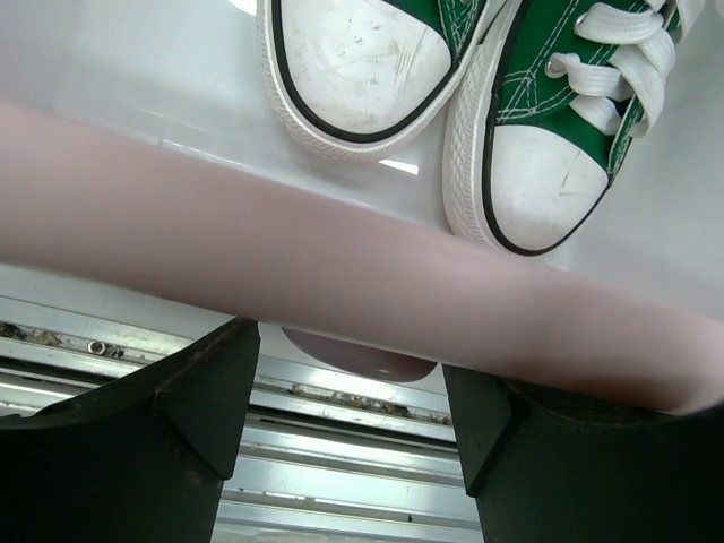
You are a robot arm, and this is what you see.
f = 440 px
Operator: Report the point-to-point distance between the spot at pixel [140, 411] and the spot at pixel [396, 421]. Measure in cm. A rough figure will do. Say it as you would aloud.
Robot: twenty-four centimetres
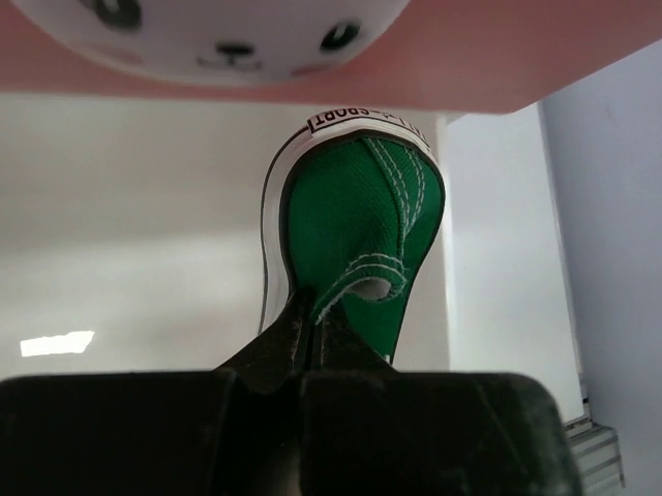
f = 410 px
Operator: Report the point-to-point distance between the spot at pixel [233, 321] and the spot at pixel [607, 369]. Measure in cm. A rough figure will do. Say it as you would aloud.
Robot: fifty-nine centimetres
